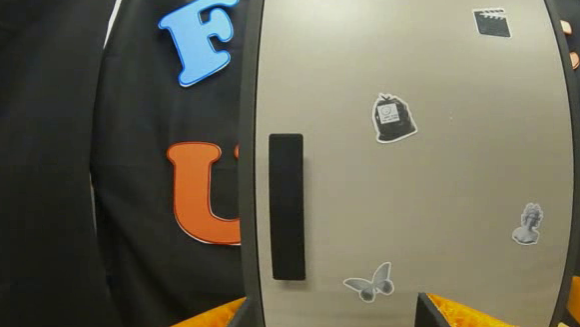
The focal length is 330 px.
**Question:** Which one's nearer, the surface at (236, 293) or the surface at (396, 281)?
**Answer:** surface at (396, 281)

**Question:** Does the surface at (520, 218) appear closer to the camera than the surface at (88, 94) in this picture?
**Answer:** Yes

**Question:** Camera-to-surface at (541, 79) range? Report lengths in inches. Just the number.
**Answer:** 10.7

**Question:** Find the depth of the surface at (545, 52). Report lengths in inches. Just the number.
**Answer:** 10.6

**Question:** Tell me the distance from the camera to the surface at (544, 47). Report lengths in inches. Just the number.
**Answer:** 10.6

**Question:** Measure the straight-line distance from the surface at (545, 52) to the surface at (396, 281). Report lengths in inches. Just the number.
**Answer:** 13.8

